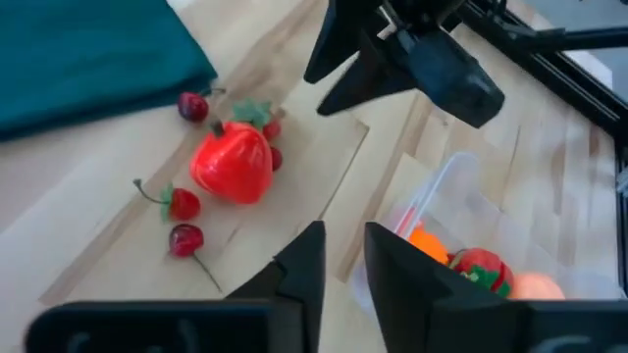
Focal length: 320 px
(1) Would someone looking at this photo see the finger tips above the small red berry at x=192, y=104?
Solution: no
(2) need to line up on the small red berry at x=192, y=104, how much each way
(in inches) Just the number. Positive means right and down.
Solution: -4.3, -1.0
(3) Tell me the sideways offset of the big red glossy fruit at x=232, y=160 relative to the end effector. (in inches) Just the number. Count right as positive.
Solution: -2.7
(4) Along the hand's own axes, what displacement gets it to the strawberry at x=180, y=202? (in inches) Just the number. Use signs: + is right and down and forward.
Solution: -4.2, 1.5, 4.3
